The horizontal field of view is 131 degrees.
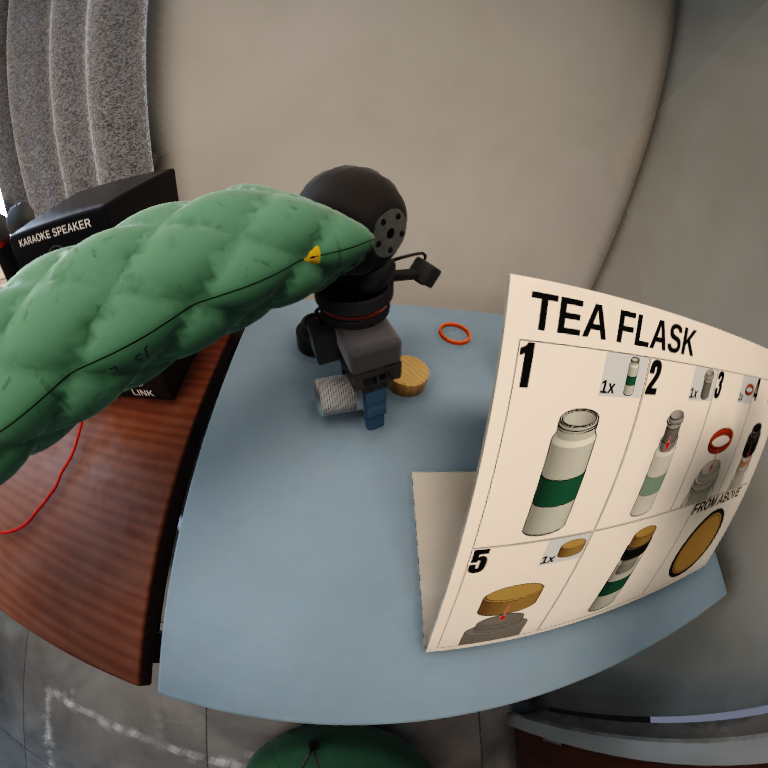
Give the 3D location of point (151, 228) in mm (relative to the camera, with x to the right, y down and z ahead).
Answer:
(-109, -73, 119)

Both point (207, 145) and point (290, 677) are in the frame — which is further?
point (207, 145)

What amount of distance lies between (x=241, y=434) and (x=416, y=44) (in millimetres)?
650

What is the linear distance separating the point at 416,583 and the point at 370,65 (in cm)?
71.5

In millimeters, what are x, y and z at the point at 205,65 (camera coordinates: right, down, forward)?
(-305, -544, 327)

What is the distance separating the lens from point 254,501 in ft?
1.043

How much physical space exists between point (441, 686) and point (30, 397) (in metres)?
0.349

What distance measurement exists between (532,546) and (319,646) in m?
0.200

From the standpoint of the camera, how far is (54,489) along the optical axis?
258 mm

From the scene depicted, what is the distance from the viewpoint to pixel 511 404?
0.162m

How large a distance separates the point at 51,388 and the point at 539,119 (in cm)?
72.4

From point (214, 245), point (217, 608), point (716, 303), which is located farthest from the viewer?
point (716, 303)

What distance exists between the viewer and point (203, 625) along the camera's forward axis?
220mm

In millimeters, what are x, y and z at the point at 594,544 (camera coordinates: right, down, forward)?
(163, 124, 204)

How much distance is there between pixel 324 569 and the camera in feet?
0.918

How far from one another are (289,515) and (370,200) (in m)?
0.292

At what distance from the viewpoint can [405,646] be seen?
0.769ft

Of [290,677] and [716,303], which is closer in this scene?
[290,677]

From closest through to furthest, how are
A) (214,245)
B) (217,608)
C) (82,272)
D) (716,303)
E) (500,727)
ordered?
(82,272) → (214,245) → (217,608) → (716,303) → (500,727)

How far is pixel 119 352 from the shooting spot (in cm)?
11.1

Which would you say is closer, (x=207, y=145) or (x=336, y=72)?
(x=336, y=72)

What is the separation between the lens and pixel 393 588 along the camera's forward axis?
0.273 metres

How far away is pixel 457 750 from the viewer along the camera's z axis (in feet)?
1.743
